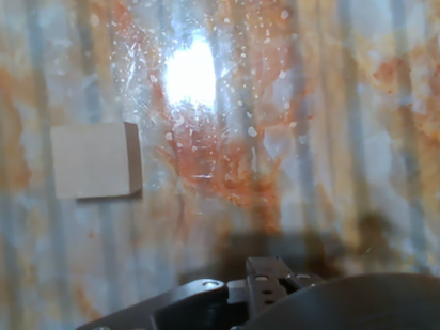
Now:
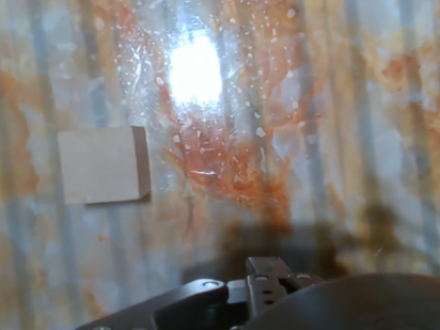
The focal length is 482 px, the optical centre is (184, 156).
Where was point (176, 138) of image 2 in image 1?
[169, 135]
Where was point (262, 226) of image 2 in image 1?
[252, 225]
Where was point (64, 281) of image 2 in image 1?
[54, 276]
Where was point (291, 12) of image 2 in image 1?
[284, 13]
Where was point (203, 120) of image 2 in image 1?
[196, 118]
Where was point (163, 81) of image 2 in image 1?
[157, 79]
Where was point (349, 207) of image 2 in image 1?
[338, 208]
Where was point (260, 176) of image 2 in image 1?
[250, 175]
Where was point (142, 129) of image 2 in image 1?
[135, 126]
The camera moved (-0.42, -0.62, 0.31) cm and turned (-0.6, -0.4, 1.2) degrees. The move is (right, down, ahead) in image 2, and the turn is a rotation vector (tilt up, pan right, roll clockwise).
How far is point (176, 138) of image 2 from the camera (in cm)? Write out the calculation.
Match in image 1: (169, 135)
Lens distortion: small
Without the rotation = (169, 135) rotated by (0.6, 0.4, -1.2) degrees = (172, 130)
Shift in y = 130 - 138 = -8 px, too small to triangulate
Estimated depth ≈ 42.6 cm
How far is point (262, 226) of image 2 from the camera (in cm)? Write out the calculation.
Match in image 1: (252, 225)
Lens distortion: small
Without the rotation = (252, 225) rotated by (0.6, 0.4, -1.2) degrees = (257, 218)
Shift in y = 218 - 226 = -8 px, too small to triangulate
Estimated depth ≈ 42.5 cm
